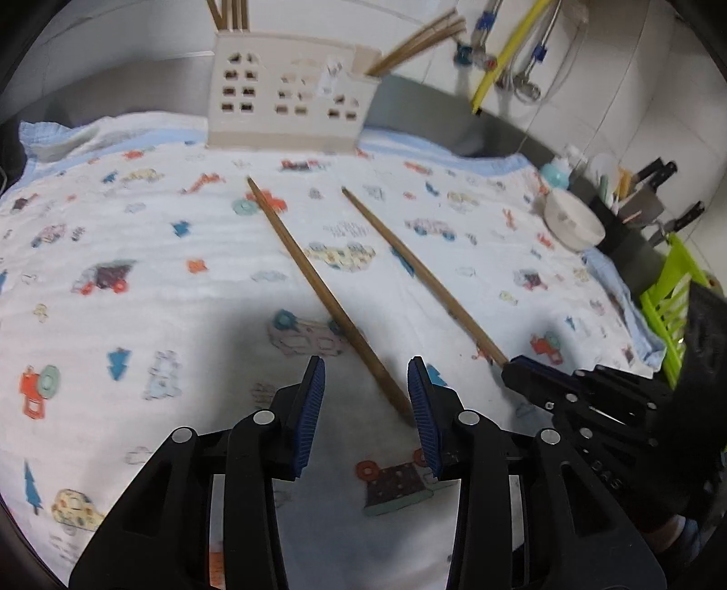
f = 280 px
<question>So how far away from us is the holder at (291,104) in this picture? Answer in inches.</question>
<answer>9.7in</answer>
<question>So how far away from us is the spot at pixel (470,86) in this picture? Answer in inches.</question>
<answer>15.6in</answer>
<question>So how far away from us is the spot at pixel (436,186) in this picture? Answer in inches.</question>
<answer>13.3in</answer>
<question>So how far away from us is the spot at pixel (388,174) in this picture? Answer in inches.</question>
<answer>12.5in</answer>
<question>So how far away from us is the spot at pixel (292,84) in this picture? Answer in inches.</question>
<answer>8.9in</answer>
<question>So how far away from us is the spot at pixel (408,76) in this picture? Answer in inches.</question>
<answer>14.2in</answer>
